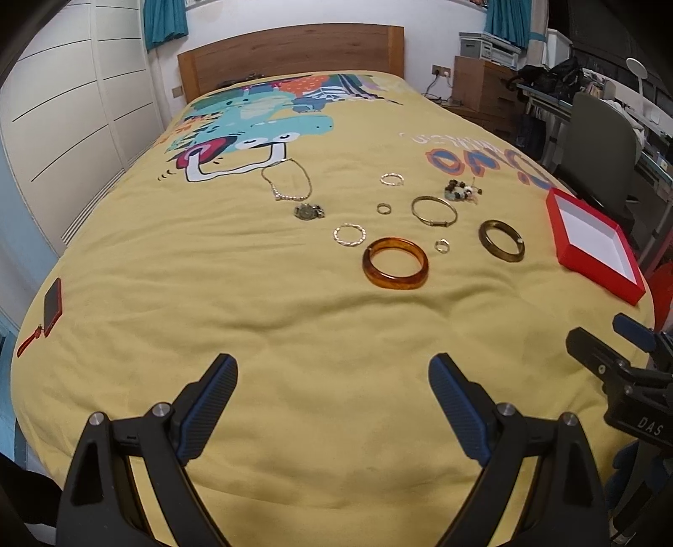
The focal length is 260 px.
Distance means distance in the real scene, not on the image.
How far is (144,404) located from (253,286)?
178mm

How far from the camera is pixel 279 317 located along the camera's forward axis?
24.8 centimetres

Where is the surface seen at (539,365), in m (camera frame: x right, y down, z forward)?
(0.199, 0.079, 0.180)

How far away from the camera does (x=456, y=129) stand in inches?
25.06

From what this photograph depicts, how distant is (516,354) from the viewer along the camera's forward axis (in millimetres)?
193

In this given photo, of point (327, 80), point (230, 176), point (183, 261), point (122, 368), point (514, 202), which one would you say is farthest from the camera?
point (327, 80)

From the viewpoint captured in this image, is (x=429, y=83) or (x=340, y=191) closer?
(x=340, y=191)

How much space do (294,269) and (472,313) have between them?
0.20 m

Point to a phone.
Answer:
[53,300]

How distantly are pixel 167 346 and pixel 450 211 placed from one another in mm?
401

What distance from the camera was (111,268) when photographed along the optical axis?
1.029 ft

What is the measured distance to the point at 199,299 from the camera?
26.5cm

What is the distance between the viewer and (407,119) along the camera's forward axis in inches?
26.70

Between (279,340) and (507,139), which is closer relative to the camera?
(279,340)

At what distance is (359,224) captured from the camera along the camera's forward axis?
32.6cm

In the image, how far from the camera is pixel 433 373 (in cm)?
10.2

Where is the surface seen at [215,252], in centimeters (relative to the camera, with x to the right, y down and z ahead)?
(-15.3, -4.0, 31.0)

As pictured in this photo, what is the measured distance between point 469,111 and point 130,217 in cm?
192.4
